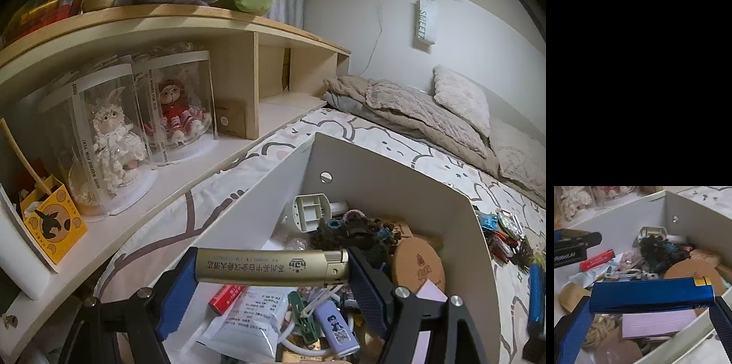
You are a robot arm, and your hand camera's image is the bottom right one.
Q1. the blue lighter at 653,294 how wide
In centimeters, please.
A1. 2.1 cm

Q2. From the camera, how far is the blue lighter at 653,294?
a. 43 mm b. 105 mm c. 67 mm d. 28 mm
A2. b.

